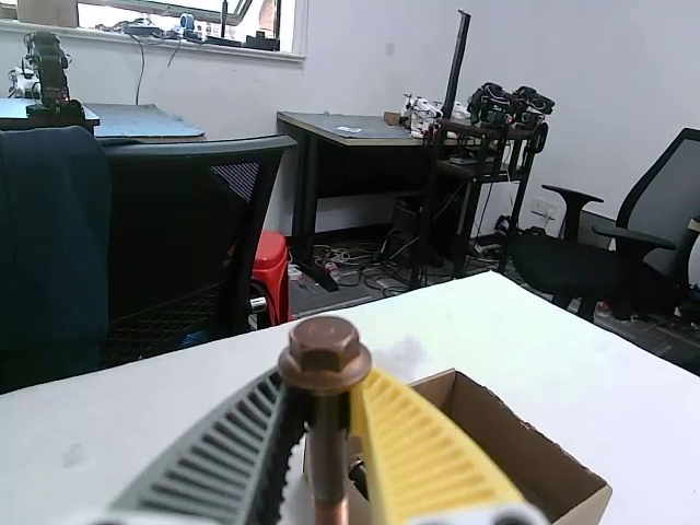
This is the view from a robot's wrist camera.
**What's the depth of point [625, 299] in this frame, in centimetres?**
168 centimeters

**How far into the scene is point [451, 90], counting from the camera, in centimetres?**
211 centimeters

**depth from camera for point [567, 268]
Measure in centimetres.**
172 centimeters

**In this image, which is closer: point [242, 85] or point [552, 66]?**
point [242, 85]

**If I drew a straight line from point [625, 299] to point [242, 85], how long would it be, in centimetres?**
172 centimeters

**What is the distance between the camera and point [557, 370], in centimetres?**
55 centimeters

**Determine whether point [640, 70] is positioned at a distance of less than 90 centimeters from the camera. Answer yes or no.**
no

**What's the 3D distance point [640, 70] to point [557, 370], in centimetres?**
220 centimeters

